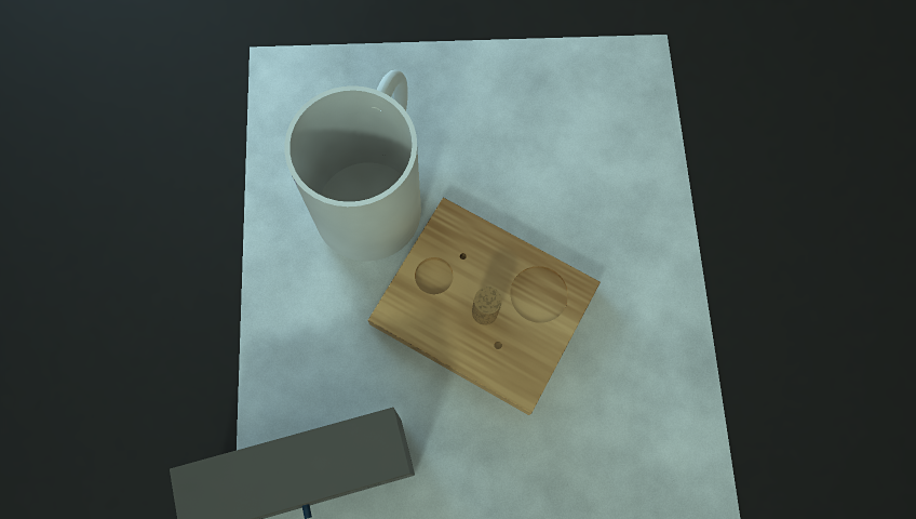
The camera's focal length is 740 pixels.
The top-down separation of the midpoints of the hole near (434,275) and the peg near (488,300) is 42 mm.
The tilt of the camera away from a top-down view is 17 degrees.
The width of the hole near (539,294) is 39 mm.
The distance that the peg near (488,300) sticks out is 34 mm.
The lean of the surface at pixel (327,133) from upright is 0 degrees.
